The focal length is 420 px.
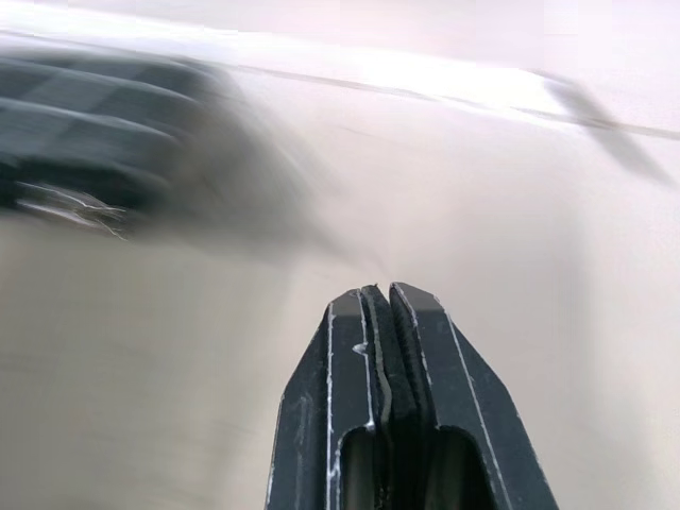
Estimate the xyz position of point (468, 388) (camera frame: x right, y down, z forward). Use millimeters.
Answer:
(20, 20, 62)

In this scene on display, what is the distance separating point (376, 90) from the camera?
180 millimetres

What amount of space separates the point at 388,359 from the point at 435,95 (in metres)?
0.15

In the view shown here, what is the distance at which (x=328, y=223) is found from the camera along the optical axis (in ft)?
0.49

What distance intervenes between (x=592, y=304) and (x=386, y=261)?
0.233ft

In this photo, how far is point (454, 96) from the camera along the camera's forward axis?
0.18m

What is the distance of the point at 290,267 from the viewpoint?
14.0 cm

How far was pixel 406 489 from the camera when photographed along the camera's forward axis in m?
0.06

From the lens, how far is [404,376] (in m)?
0.07

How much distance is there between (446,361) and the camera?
6.5 cm

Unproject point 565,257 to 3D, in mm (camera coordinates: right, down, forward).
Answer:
(83, 1, 149)

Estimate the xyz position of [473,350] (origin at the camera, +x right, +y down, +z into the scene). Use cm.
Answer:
(2.3, 1.6, 6.9)

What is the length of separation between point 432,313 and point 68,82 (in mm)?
160

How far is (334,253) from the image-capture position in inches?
5.65

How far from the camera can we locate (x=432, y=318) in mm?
73

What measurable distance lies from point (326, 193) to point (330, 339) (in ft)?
0.30
